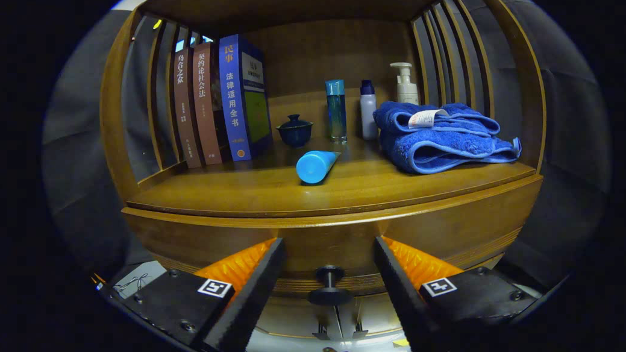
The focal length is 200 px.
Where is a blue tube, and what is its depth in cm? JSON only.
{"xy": [316, 161], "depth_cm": 19.0}
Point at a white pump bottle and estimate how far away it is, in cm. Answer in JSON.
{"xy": [406, 87], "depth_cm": 37.6}
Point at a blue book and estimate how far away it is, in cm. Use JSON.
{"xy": [241, 57], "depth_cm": 29.9}
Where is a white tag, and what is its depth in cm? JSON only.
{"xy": [423, 119], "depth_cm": 19.7}
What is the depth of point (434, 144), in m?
0.175
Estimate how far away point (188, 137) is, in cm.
29.9
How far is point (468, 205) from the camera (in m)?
0.130
